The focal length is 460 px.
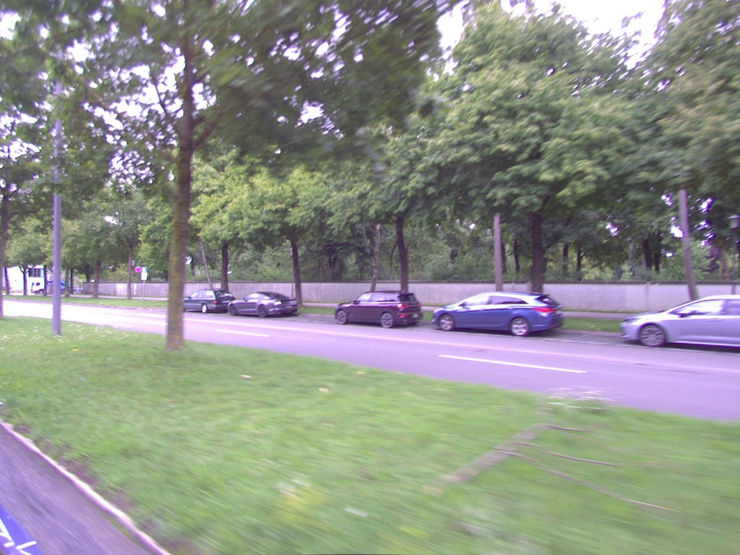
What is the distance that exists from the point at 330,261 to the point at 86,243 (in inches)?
958

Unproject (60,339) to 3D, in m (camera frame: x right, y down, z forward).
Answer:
(-7.24, 1.42, 10.55)

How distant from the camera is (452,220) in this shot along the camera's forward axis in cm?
2460

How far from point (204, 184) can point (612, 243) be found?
94.5 feet

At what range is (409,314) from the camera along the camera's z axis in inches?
736

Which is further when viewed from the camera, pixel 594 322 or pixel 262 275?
pixel 262 275

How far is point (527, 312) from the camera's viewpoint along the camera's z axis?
15491 mm

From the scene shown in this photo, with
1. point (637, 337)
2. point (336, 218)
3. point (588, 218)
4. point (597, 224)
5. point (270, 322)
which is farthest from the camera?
point (597, 224)

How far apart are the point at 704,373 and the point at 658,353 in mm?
3336

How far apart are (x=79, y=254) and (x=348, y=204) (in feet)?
123

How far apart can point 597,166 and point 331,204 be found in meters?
11.1

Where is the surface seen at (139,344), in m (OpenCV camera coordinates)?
(-4.96, 1.42, 9.80)

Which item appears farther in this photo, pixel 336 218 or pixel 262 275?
pixel 262 275

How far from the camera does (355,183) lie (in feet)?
71.1

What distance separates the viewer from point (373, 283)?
127 feet

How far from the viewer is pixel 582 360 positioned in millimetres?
10257

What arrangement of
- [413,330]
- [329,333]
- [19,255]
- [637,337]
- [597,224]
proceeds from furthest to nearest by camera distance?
[19,255], [597,224], [413,330], [329,333], [637,337]

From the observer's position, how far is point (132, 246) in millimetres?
43468

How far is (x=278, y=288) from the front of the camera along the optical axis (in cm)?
4591

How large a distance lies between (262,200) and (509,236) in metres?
19.6

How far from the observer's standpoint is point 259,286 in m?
47.8

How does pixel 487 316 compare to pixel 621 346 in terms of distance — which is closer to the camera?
pixel 621 346

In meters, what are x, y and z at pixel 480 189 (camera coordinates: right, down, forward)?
(4.10, -3.16, 17.28)
